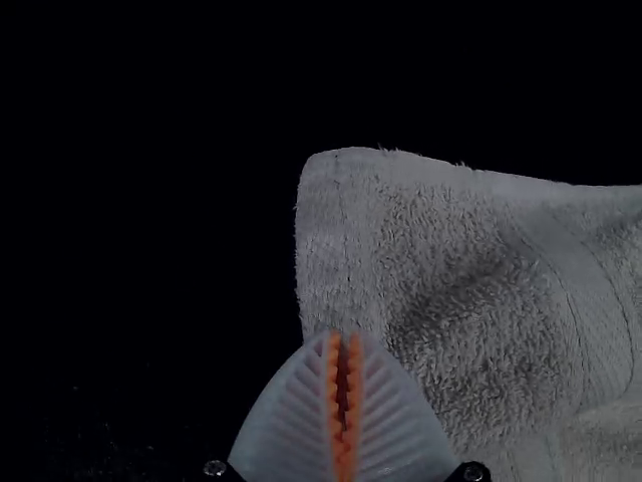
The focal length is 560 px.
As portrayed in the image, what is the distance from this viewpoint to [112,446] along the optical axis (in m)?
0.166

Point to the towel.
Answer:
(451, 282)

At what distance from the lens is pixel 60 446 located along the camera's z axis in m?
0.162
